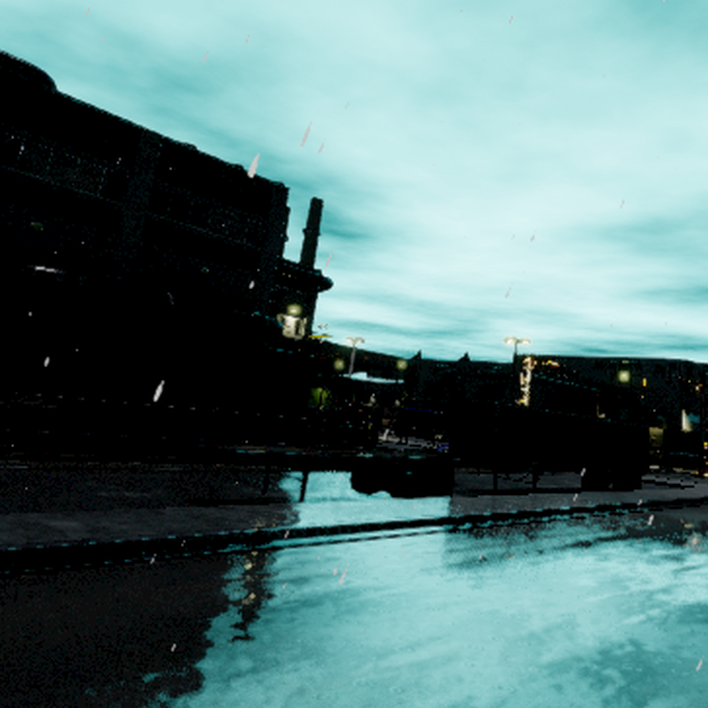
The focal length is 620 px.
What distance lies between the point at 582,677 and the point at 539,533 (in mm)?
10566

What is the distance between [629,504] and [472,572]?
52.0 ft

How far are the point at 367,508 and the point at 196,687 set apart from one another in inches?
441

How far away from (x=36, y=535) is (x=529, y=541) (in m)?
11.2

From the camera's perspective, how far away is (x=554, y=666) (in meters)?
8.25

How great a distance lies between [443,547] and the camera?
1507 centimetres

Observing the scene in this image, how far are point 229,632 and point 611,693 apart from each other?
4.65 meters

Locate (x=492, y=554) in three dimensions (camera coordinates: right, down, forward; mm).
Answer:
(3270, 4495, 14653)

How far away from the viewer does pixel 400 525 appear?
1640 cm

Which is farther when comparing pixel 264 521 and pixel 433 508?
pixel 433 508

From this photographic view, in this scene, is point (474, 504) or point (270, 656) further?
point (474, 504)

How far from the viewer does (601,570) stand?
14.0m

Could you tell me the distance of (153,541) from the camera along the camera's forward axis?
12134 mm

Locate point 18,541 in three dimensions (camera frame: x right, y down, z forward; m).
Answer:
(-5.14, 2.85, 11.30)

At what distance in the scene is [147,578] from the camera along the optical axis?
10.8 metres

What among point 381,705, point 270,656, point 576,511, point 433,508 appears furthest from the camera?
point 576,511

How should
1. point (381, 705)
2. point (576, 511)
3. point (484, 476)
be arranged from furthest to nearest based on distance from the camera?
point (484, 476)
point (576, 511)
point (381, 705)

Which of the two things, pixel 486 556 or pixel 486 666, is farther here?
pixel 486 556

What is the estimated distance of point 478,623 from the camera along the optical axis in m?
9.74

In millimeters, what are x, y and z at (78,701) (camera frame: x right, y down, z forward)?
(-2412, 3105, 6686)

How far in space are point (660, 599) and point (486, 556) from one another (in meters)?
3.76

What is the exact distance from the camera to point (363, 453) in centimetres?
2229

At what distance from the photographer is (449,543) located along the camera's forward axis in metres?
15.6
